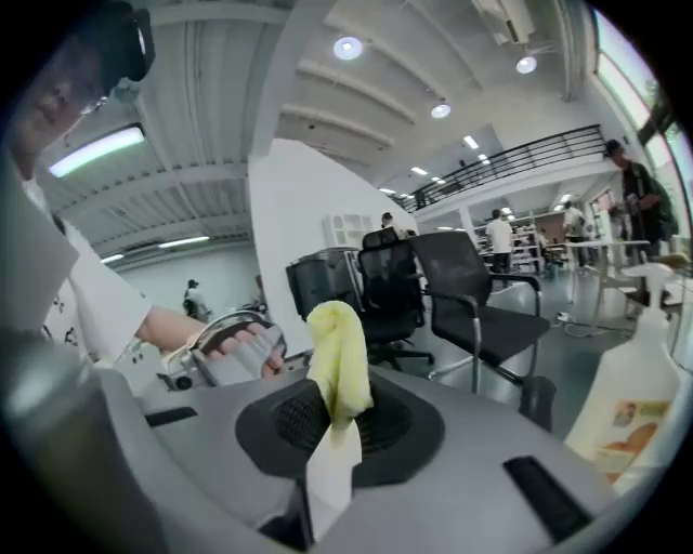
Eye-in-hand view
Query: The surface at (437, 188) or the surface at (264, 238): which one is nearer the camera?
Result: The surface at (264, 238).
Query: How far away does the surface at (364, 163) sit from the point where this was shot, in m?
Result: 5.17 meters.
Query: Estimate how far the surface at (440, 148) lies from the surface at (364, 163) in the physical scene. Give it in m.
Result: 2.71 meters.
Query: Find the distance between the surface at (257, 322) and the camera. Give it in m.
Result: 0.18 meters.
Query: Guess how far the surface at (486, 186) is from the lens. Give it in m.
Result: 3.57 meters.
